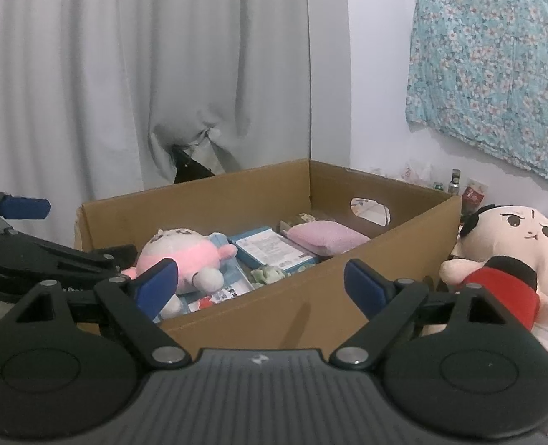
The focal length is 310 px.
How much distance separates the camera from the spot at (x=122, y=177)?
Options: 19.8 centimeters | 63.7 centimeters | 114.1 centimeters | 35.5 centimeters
114.1 centimeters

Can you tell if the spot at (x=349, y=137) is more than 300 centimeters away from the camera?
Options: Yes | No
No

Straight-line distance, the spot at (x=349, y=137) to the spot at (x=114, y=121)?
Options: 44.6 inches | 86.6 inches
44.6 inches

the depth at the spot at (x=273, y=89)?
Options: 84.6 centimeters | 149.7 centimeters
149.7 centimeters

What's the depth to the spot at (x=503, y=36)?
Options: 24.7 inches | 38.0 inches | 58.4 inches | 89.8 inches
38.0 inches

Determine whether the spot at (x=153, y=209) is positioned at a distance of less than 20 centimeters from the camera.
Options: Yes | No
No

